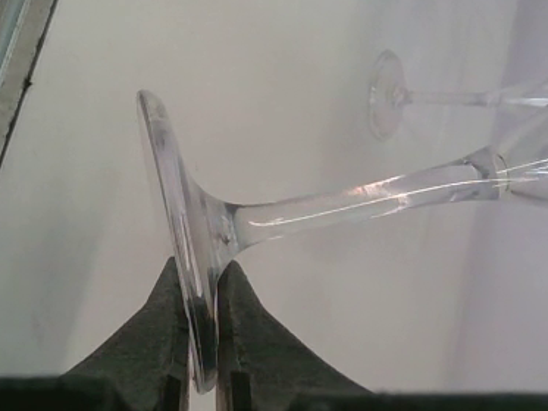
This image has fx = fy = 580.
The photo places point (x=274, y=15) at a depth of 32cm.
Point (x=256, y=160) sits 32cm from the camera.
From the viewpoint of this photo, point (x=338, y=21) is 39cm away.
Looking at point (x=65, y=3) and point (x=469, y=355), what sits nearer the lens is point (x=65, y=3).
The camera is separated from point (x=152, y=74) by 24cm.
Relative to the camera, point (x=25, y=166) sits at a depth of 19cm.
